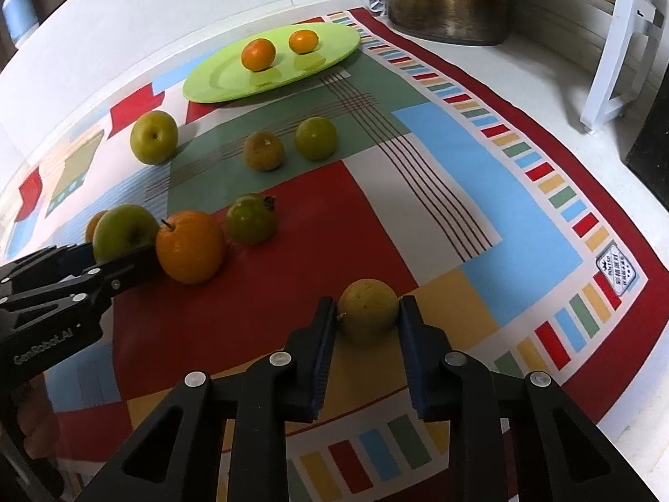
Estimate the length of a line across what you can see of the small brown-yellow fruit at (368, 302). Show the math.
True size ≈ 2.6 cm
Edges: (368, 278), (368, 343)
Size in pixels = 343 − 278 = 65 px
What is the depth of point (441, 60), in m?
0.277
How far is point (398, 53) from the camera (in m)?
0.288
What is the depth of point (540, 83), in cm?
24.9
